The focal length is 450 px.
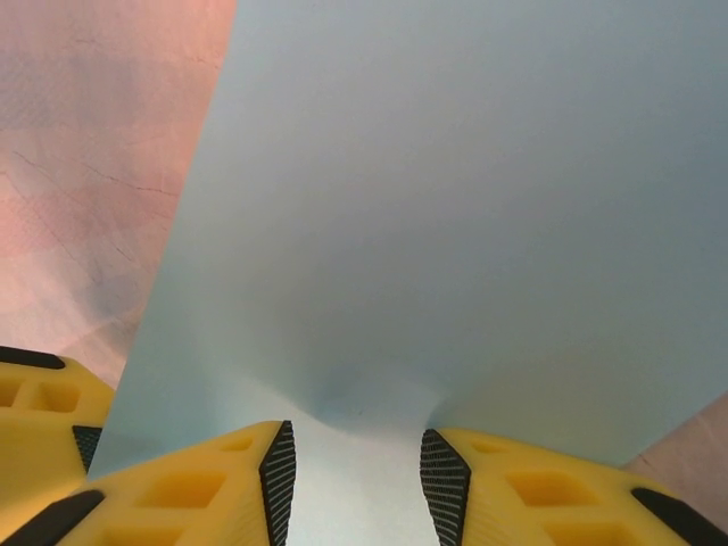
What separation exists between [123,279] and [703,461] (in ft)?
0.488

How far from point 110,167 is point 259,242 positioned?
0.058 metres

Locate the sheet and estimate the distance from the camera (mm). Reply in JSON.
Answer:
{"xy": [455, 205], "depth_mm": 72}

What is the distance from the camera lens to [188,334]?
13.0 cm

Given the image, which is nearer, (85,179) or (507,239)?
(507,239)

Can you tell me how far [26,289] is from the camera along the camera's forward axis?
0.193 metres

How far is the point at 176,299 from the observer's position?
0.127m

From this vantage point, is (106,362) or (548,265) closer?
(548,265)

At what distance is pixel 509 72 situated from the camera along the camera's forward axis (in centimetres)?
6.1

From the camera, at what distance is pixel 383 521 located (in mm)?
106

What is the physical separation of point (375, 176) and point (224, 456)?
54 mm

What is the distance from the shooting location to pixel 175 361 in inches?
5.47

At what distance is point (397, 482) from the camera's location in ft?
0.329

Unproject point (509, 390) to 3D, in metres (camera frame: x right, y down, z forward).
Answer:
(0.026, 0.020, 0.077)

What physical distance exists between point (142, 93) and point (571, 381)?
0.111 m

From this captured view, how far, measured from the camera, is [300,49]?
0.078 m

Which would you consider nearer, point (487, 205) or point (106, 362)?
point (487, 205)

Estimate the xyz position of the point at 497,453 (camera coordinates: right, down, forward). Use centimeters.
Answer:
(2.3, 2.9, 7.3)
